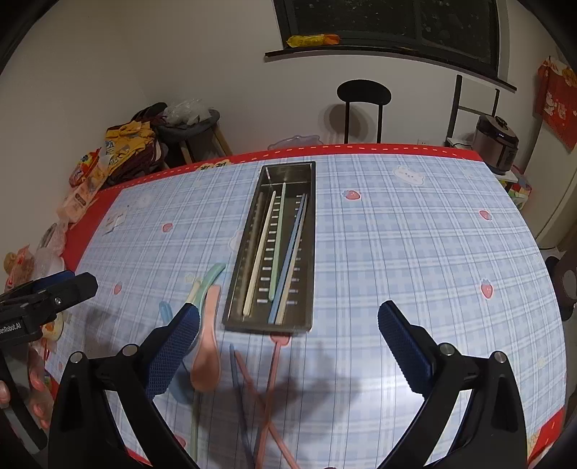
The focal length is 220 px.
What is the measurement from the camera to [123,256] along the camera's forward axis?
37.6 centimetres

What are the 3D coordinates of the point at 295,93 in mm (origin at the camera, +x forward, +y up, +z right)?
(983, 769, 41)

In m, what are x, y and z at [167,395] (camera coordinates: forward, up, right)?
(0.207, -0.205, -0.159)

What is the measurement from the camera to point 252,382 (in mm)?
215

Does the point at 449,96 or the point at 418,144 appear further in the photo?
the point at 418,144

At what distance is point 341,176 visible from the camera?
403 mm

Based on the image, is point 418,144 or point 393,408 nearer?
point 393,408

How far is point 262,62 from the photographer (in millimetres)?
849

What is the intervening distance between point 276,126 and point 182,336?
49.69 inches

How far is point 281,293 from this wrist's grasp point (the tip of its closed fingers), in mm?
148

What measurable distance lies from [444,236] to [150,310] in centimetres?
47.6

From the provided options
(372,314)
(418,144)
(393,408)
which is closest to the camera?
(393,408)

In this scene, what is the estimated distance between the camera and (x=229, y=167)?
490 mm

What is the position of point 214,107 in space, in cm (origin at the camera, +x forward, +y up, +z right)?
(104.1, 74.8, -41.0)

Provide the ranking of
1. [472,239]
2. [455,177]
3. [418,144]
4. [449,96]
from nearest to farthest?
[472,239] → [455,177] → [449,96] → [418,144]

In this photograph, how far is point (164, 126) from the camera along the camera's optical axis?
2.726 feet

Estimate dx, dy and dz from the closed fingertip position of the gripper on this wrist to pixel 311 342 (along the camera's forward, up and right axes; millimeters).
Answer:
(107, -81, 26)

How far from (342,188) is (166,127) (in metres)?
0.913

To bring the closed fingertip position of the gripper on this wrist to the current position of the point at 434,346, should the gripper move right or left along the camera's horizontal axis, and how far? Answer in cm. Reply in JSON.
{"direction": "right", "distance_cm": 5.4}

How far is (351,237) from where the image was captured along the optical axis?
0.316m

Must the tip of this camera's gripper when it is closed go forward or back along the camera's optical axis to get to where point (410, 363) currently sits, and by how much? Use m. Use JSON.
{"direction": "back", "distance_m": 0.062}

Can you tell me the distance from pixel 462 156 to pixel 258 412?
654 millimetres

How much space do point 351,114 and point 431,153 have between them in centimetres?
79.7

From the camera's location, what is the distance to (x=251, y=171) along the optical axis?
462 mm

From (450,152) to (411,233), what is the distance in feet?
1.071

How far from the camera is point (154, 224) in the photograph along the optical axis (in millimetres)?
415

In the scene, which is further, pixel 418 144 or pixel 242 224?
pixel 418 144
